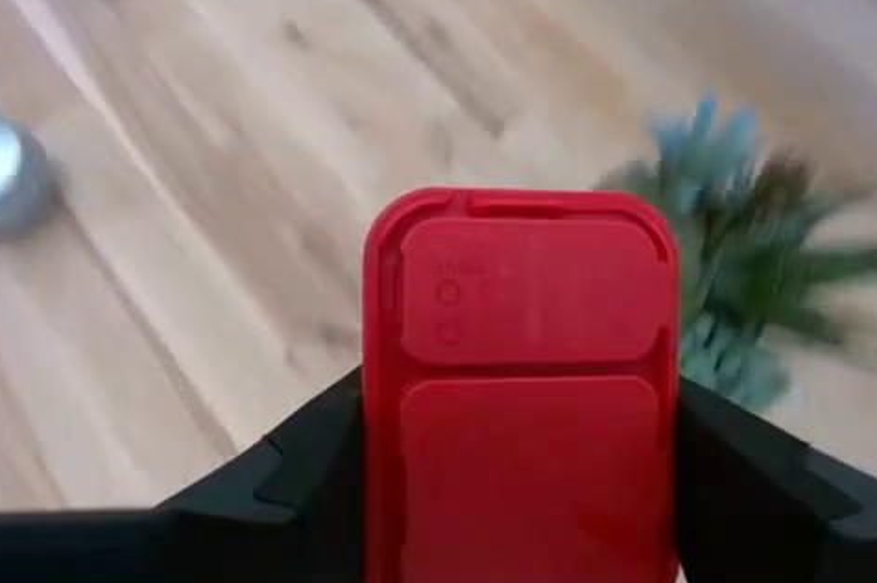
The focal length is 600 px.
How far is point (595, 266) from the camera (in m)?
0.087
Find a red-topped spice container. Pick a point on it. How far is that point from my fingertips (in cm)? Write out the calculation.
Where the fingertips would meet: at (521, 394), depth ≈ 10.9 cm
Red-topped spice container: at (519, 388), depth ≈ 8.5 cm
Forward = object depth − fingertip depth = 8.5 − 10.9 = -2.4 cm
Right of the fingertips ≈ -0.3 cm
Down from the fingertips ≈ -0.5 cm
Distance = √(forward² + right² + down²) = √((-2.4)² + (-0.3)² + (-0.5)²) = 2.5 cm
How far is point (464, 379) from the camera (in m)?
0.085
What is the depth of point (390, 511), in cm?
8.3
